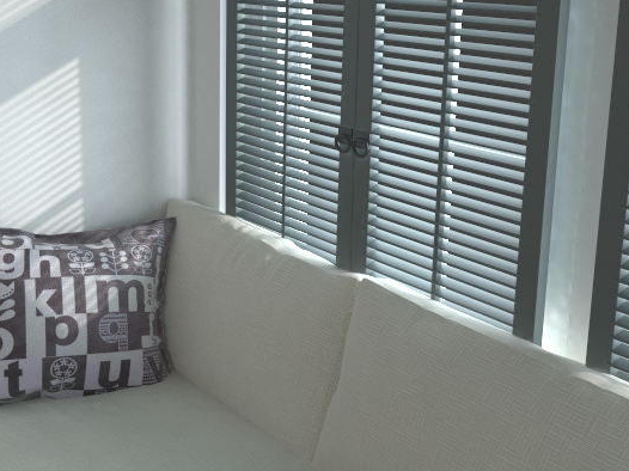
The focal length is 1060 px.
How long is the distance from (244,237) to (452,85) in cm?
62

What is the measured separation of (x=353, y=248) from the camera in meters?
1.92

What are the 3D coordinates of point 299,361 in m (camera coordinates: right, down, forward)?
(-0.03, 0.22, 1.90)

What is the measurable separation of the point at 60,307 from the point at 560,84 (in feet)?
3.49

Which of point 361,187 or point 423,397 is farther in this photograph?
point 361,187

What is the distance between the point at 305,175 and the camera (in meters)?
2.03

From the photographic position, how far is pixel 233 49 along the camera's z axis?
7.06 ft

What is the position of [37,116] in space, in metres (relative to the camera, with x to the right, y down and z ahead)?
(-0.57, -0.25, 2.14)

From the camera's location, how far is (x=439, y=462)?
62.2 inches

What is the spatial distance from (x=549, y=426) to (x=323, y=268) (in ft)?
1.95

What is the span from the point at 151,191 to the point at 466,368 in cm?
100

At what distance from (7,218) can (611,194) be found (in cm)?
125

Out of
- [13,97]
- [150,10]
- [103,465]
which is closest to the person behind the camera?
[103,465]

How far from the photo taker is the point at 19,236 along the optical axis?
212cm

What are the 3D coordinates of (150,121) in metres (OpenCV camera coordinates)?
(-0.36, -0.25, 2.30)

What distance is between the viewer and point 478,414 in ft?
5.07

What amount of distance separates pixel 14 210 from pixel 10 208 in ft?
0.04

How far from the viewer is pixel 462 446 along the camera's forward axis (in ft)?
5.09

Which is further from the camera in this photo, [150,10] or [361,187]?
[150,10]

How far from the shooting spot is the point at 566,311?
5.33 feet

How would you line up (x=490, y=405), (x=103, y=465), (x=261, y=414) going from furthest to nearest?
(x=261, y=414)
(x=103, y=465)
(x=490, y=405)

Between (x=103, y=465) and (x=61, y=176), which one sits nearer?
(x=103, y=465)

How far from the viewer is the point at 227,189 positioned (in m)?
2.25
